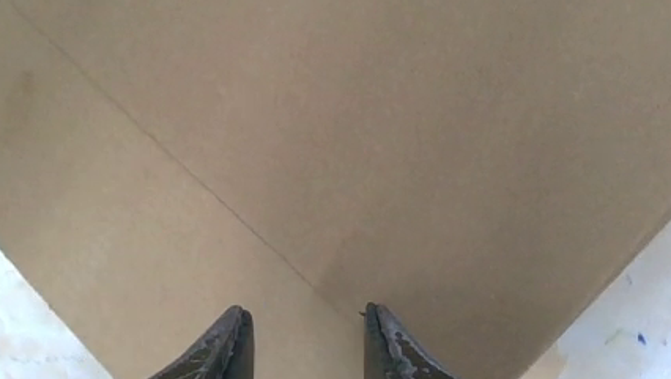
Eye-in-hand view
The spot at pixel <22, 257> is less than 40 cm from camera, true?

yep

Between the spot at pixel <670, 258> and the spot at pixel <386, 318>, which is at greater depth?

the spot at pixel <670, 258>

I want to know how far the spot at pixel <106, 337> is from the camera. Answer in centimetres.

18.9 cm

